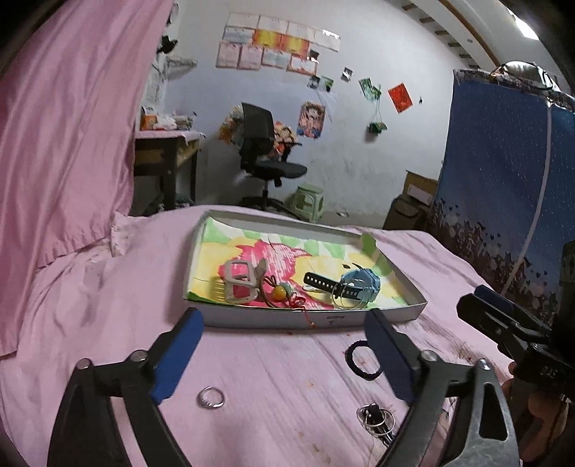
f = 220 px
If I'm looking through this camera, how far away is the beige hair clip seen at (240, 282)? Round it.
0.23 metres
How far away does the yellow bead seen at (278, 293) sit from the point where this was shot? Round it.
0.27 metres
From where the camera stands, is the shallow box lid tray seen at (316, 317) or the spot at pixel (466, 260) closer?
the shallow box lid tray seen at (316, 317)
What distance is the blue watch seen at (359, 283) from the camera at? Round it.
0.28 metres
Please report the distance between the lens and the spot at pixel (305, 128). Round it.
1.90 metres
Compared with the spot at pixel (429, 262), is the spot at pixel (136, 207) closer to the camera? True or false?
false
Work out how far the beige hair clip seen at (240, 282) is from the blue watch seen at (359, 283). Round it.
0.16 metres
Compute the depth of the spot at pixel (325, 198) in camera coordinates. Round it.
2.33 metres
